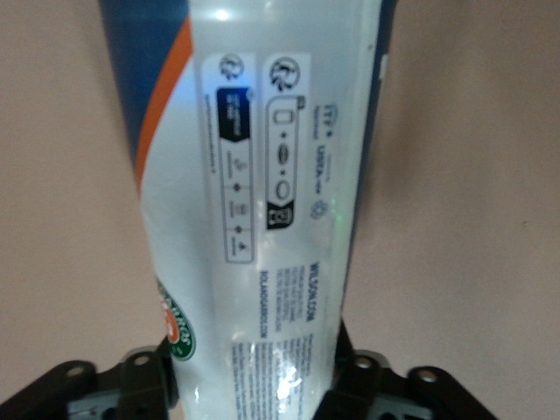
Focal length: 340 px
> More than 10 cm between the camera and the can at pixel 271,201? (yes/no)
no
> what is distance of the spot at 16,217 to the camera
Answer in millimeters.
169 mm from the camera.
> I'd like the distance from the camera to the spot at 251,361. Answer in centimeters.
Somewhere near 10.5 cm.
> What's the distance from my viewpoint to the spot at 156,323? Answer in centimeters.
It's about 20.2 cm away.
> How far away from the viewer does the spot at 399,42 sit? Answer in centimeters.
Roughly 13.1 cm.
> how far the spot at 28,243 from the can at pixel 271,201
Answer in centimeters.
Approximately 16.2 cm.
